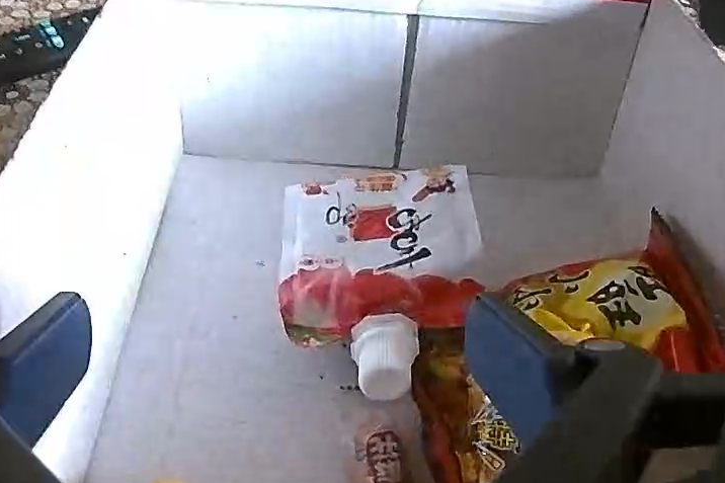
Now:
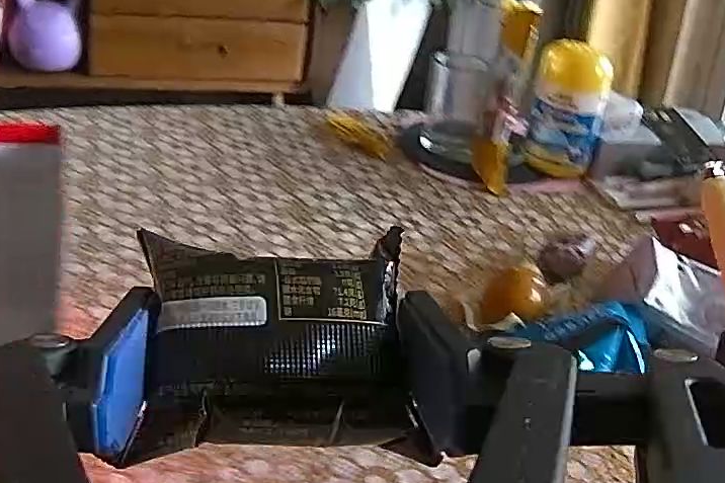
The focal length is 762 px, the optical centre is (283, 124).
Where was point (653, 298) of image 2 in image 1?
out of view
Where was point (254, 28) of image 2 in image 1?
out of view
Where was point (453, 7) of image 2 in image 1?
out of view
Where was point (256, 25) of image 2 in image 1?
out of view
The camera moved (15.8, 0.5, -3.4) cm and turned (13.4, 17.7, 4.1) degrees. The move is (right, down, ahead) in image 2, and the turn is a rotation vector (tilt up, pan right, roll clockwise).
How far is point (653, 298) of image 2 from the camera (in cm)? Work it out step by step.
Same point in image 1: out of view, so can't triangulate
Estimated depth ≈ 37.8 cm
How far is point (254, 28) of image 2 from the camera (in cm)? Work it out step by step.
Same point in image 1: out of view, so can't triangulate
Estimated depth ≈ 166.0 cm
